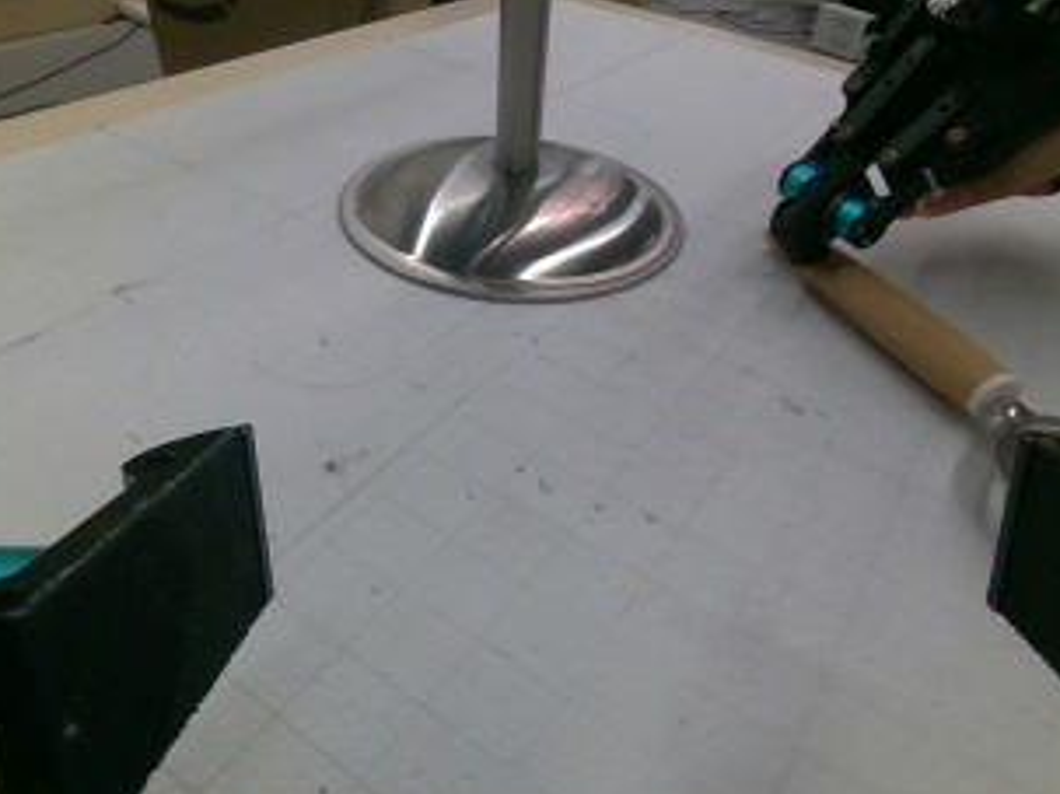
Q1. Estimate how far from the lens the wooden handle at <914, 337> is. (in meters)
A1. 0.265 m

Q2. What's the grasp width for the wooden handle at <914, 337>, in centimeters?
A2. 1.9 cm

